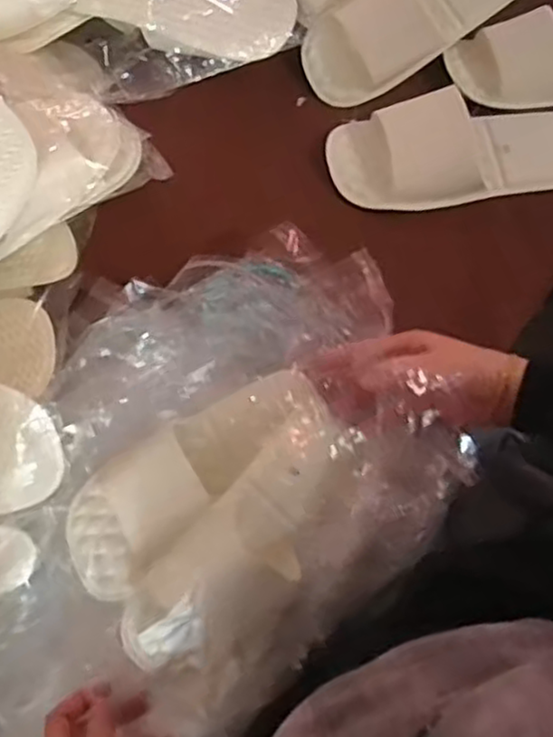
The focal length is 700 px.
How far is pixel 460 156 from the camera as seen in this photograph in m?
0.673

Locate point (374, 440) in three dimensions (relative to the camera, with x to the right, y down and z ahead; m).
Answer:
(0.075, 0.051, 0.575)

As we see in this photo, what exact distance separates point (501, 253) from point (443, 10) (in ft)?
0.902

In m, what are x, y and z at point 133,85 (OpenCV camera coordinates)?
(-0.140, -0.279, 0.639)

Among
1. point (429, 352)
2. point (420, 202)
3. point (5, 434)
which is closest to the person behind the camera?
point (5, 434)

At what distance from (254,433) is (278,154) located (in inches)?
11.10

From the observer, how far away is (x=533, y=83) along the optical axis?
71.9cm

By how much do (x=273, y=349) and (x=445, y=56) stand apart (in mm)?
390

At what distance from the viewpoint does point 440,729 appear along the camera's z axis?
32.7 cm

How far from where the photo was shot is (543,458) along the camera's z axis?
0.523 m

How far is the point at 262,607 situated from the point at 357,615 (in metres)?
0.082

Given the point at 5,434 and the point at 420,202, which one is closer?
the point at 5,434

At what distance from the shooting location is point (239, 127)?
676 mm

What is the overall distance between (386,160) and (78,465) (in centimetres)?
40.9

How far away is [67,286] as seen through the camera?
2.050ft

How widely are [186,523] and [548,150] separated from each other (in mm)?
511

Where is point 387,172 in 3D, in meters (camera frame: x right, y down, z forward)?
(0.111, -0.199, 0.682)

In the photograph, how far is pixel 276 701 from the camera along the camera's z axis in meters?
0.574

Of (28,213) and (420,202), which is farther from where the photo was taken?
(420,202)

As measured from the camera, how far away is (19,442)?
49.0 cm

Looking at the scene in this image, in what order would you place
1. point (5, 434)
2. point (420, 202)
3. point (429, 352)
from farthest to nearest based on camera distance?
point (420, 202) → point (429, 352) → point (5, 434)

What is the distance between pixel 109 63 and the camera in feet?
2.128
